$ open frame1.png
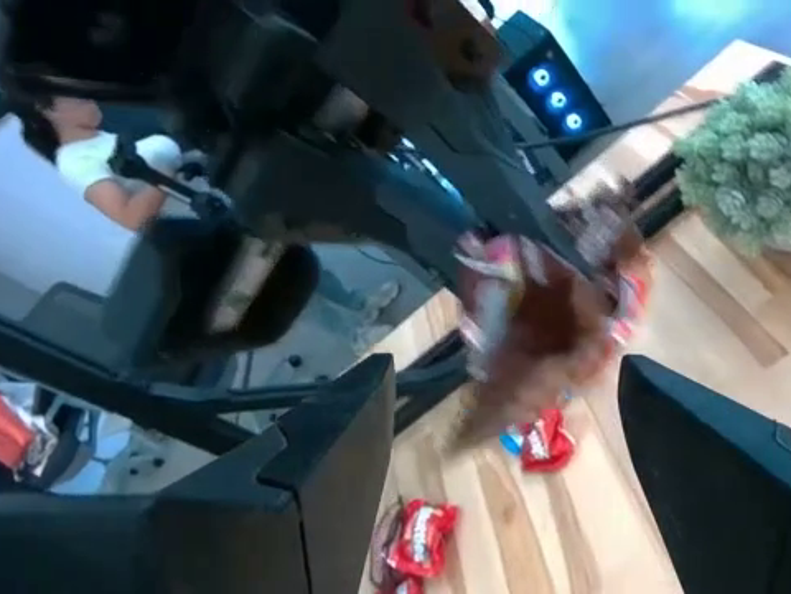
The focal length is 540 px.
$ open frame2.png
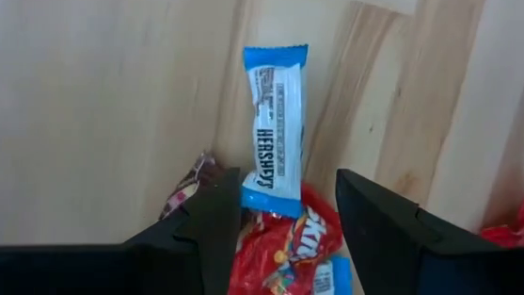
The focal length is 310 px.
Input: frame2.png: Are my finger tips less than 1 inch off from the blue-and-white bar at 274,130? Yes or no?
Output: No
